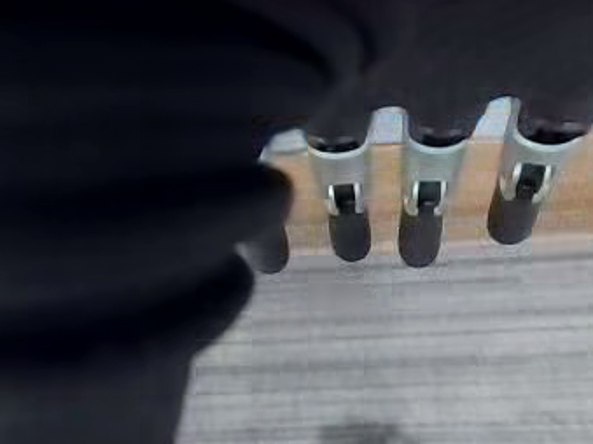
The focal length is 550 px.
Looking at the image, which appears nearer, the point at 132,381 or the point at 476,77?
the point at 132,381

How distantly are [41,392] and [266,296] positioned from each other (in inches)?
22.28

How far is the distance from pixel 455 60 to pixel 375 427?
0.511m

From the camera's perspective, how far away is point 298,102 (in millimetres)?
76

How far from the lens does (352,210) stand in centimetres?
17.6

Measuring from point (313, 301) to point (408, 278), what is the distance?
11.0 centimetres

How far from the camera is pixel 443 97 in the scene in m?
0.105

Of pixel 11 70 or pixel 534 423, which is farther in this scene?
pixel 534 423

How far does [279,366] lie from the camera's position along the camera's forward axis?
580mm

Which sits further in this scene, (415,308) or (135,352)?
(415,308)

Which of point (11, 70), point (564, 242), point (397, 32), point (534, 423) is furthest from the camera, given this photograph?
point (564, 242)

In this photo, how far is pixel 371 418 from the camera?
1.787ft

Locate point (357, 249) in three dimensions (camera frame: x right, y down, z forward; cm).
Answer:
(2.2, 1.0, 19.7)

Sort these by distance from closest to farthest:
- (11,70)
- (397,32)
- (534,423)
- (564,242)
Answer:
(11,70)
(397,32)
(534,423)
(564,242)

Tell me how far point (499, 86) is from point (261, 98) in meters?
0.052

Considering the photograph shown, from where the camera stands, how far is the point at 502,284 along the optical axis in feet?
1.958

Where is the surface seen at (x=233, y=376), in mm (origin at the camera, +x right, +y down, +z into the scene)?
(-67, 167, 581)

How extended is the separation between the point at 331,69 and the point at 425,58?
0.022 meters

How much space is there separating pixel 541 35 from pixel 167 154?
0.060 meters

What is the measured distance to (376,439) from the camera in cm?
53.5

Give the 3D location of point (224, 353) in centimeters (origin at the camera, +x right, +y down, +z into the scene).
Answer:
(-7.8, 14.6, 59.7)

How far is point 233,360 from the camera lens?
58.8cm

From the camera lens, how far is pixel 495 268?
60.5cm
